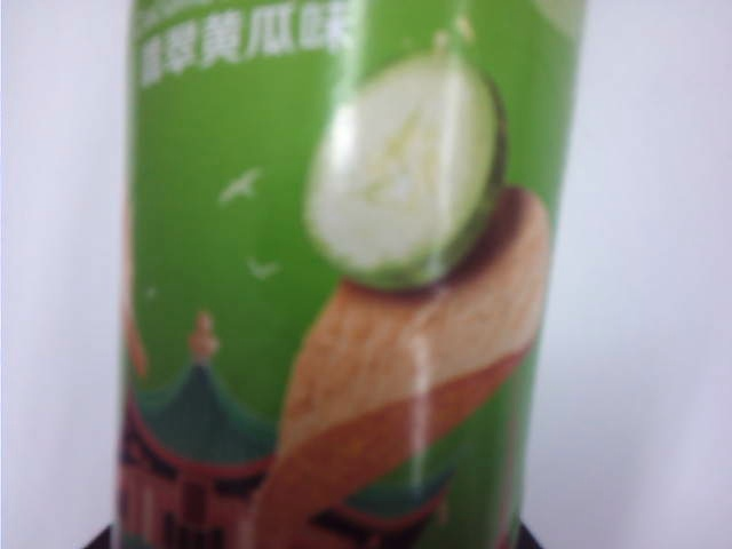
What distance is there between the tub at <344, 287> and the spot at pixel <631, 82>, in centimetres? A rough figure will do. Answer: 9cm.
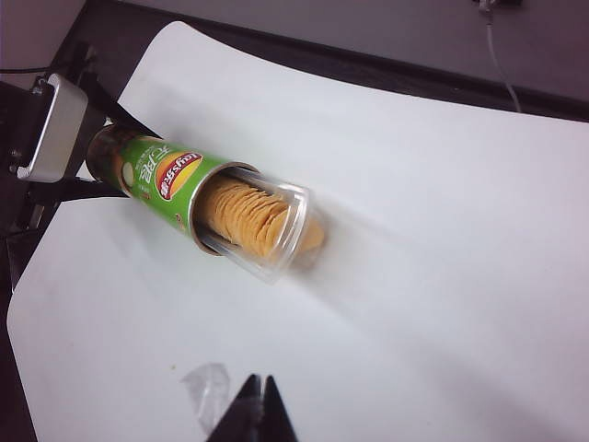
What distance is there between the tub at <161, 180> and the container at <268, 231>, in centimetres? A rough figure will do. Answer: 11cm.
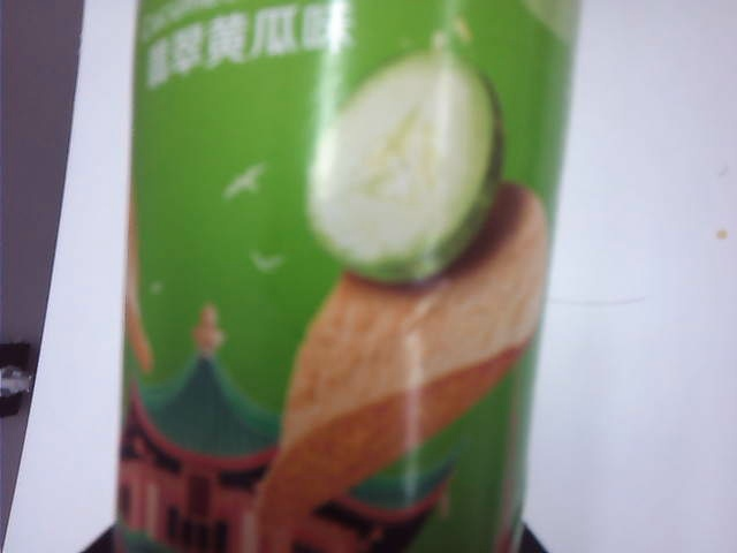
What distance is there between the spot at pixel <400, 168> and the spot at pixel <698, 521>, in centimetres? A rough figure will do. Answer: 19cm.
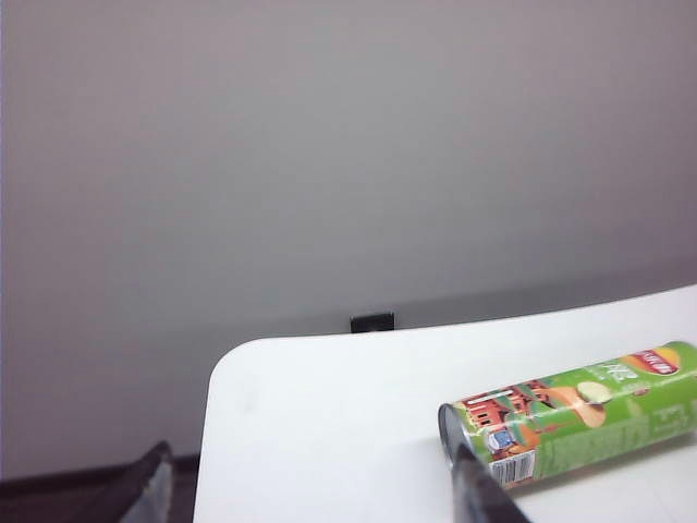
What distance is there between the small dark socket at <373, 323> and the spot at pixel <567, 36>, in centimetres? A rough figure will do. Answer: 57cm.
